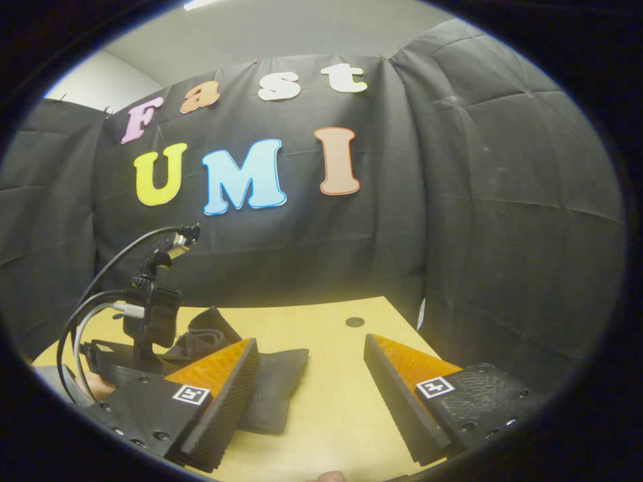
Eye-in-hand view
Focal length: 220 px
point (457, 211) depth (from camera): 24.9 inches
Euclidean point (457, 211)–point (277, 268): 28.3 inches
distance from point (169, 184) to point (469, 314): 52.3 inches
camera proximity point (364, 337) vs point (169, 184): Point (364, 337)
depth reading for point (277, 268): 34.6 inches
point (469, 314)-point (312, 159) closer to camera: Point (469, 314)
